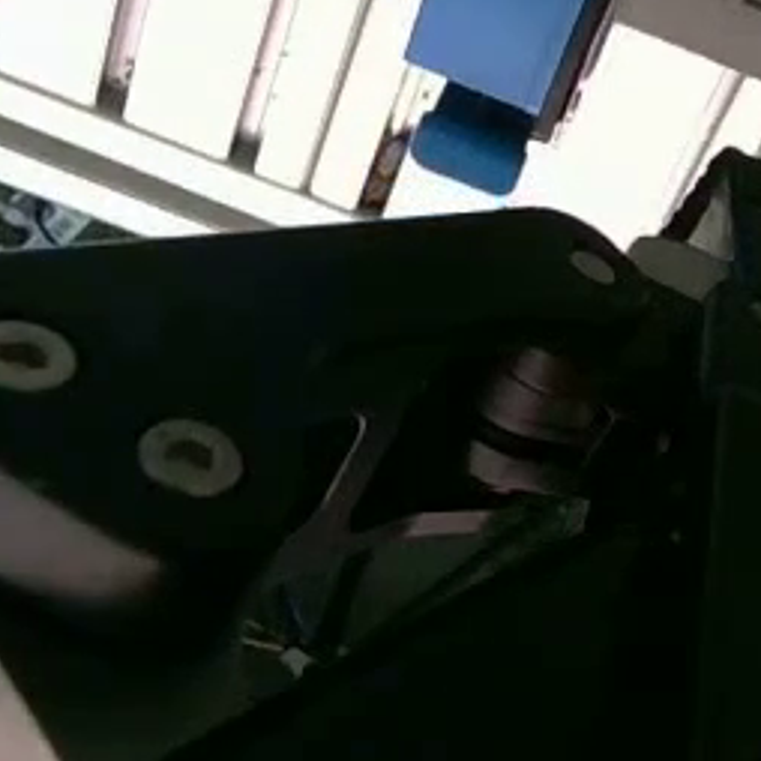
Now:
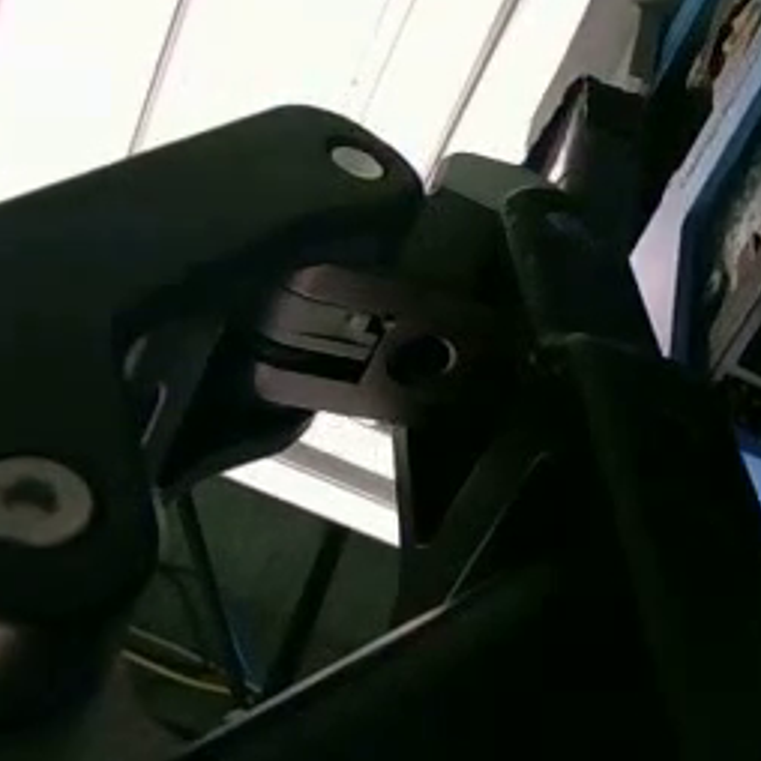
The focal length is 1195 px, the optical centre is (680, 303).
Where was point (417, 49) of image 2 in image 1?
out of view
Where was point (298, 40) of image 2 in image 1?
out of view
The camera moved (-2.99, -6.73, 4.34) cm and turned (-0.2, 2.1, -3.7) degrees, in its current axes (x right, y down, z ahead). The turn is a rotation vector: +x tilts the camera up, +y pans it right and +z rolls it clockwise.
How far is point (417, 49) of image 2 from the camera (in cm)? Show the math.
Same point in image 1: out of view, so can't triangulate
Depth ≈ 26.2 cm
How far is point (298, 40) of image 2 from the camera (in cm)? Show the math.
Same point in image 1: out of view, so can't triangulate
Depth ≈ 26.1 cm
